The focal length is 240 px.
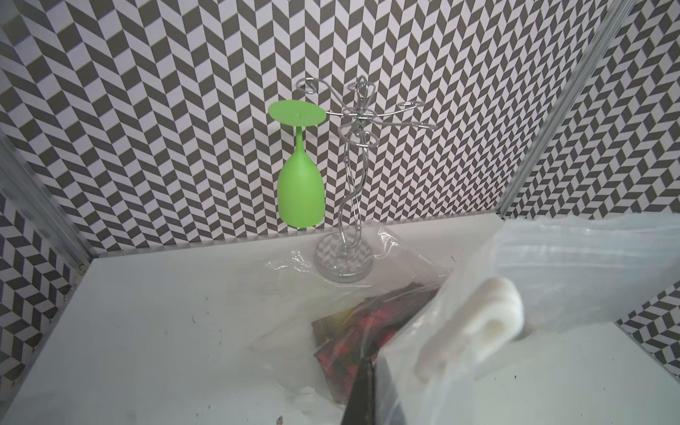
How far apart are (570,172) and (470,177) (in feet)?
0.890

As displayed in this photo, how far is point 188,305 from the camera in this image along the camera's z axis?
1.486ft

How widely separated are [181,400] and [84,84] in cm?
45.8

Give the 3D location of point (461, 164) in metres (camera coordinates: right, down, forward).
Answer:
(0.322, -0.151, 0.695)

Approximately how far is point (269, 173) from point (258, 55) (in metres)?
0.207

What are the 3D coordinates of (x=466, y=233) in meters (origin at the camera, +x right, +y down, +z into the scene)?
(0.370, 0.042, 0.763)

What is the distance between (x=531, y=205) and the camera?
31.85 inches

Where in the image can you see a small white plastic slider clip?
[475, 324]

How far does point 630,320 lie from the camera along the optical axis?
602 mm

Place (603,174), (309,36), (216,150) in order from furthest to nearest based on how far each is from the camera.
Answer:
1. (603,174)
2. (216,150)
3. (309,36)

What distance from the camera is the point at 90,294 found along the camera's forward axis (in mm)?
439

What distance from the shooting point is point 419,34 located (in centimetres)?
44.3

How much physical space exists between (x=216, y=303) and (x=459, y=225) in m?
0.713

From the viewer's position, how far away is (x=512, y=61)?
1.783ft

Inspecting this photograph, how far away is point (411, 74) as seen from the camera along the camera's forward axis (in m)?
0.482

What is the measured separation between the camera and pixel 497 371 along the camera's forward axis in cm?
44.6

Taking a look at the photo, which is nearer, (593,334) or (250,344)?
(250,344)

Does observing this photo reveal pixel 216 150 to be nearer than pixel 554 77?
Yes
